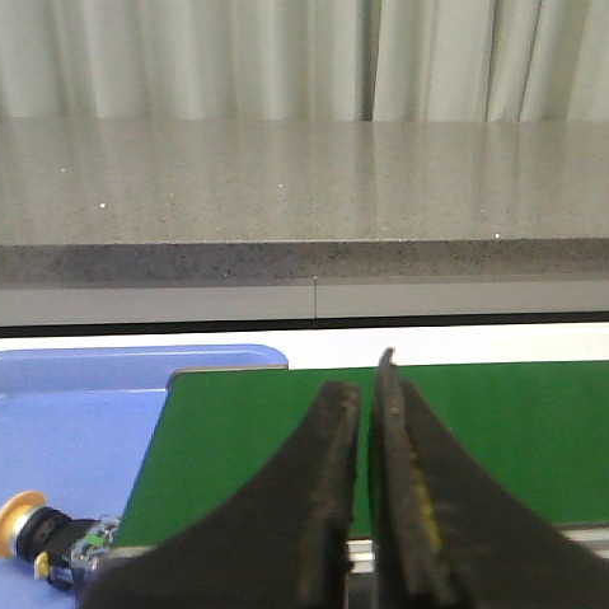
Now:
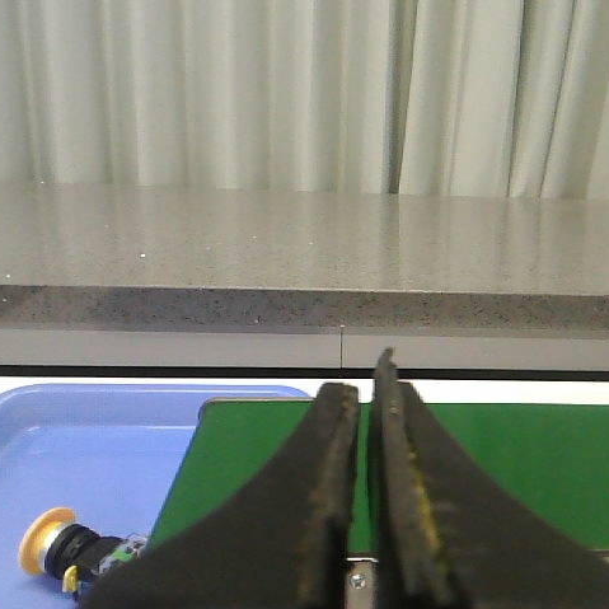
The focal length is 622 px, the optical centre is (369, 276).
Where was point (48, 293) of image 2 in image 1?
[3, 252]
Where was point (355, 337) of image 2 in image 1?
[328, 288]
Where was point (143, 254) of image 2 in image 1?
[102, 204]
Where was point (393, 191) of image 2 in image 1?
[367, 118]
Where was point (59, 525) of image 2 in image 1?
[28, 509]
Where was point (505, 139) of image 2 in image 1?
[483, 59]
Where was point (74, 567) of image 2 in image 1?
[45, 553]
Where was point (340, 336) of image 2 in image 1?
[312, 287]
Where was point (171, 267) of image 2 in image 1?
[132, 219]
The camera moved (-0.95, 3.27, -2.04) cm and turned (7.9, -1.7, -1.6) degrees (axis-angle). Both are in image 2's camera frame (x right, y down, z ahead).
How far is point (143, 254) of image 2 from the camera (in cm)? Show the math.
Same point in image 1: (102, 204)
Lens distortion: small
Without the rotation = (102, 204) rotated by (-7.9, 1.7, 1.6) degrees = (126, 283)
Disparity in y = 283 - 254 = 29 px
Pixels from centre = 283 - 276 = 7 px
Depth = (focal length · move down - pixels from centre · move ahead) / disparity = (622 · 3.27 - 7 · (-2.04)) / 29 = (2033.94 - (-14.28)) / 29 = 2048.22 / 29 = 70.6 cm
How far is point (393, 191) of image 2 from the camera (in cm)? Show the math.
Same point in image 1: (367, 118)
Lens distortion: small
Without the rotation = (367, 118) rotated by (-7.9, 1.7, 1.6) degrees = (388, 207)
Disparity in y = 207 - 191 = 16 px
Pixels from centre = 207 - 276 = -69 px
Depth = (focal length · move down - pixels from centre · move ahead) / disparity = (622 · 3.27 - (-69) · (-2.04)) / 16 = (2033.94 - 140.76) / 16 = 1893.18 / 16 = 118.3 cm
